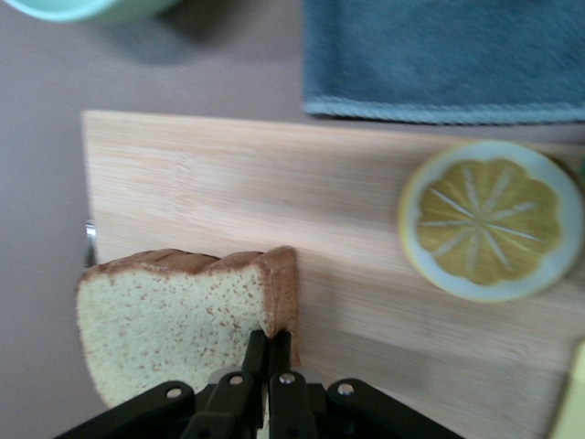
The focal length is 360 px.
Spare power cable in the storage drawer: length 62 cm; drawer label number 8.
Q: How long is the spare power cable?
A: The spare power cable is 62 cm long.
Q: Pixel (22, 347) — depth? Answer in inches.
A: ~11.5 in
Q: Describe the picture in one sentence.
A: A black gripper is at a slice of bread on a light wooden board, with a lemon slice to the right and a blue cloth behind.
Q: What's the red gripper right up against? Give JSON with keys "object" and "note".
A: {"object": "slice of bread", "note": "the gripper is black, not red"}
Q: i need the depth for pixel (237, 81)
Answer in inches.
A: ~6.6 in
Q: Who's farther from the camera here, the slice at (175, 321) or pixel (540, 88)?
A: the slice at (175, 321)
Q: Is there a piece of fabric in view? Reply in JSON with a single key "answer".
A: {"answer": "yes"}
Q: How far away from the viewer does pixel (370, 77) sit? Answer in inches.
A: ~5.4 in
